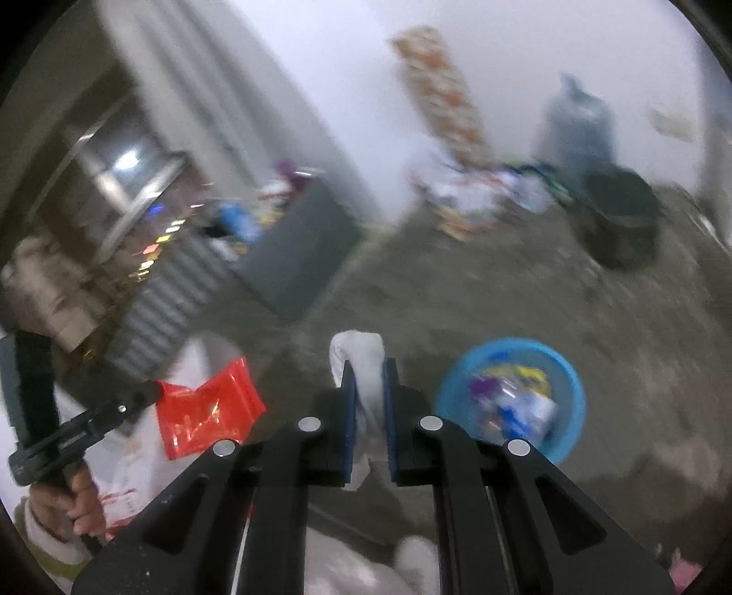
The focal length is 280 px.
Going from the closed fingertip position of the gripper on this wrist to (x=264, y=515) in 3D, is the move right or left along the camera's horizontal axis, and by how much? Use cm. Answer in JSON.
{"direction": "left", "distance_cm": 2.3}

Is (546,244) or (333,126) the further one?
(333,126)

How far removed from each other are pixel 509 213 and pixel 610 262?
439 millimetres

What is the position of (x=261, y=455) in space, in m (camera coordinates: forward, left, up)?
(0.061, 0.029, -0.040)

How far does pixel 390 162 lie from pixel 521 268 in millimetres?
763

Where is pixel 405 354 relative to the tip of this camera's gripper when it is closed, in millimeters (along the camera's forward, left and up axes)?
(687, -90, -117)

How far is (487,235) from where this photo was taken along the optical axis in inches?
36.87

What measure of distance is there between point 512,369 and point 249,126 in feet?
4.665

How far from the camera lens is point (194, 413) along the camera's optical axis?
14.8cm

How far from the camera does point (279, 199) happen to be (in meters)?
1.071

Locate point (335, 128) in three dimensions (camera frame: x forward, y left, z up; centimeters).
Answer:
(97.3, 15.7, 69.7)

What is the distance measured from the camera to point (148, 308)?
184.2cm

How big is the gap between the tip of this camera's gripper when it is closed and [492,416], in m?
0.471

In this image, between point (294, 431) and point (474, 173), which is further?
point (474, 173)

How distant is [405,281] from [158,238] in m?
2.074

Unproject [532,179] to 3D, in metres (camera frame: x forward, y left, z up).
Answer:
(0.878, -0.606, 0.469)

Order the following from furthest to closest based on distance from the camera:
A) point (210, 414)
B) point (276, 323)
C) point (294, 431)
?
point (276, 323) > point (210, 414) > point (294, 431)

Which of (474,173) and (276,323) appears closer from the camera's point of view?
(474,173)

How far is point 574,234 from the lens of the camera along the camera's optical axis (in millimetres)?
733

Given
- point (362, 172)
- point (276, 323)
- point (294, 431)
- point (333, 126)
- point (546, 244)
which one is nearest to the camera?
point (294, 431)

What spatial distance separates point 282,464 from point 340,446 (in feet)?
0.056

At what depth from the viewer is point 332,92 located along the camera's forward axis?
35.50 inches

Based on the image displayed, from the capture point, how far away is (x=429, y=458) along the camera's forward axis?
65mm

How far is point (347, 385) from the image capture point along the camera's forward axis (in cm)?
9.4

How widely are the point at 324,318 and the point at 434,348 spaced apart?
1.678 feet

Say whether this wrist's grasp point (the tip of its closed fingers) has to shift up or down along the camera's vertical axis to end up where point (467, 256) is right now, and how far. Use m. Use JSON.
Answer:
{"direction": "up", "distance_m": 0.193}

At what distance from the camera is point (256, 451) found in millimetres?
65
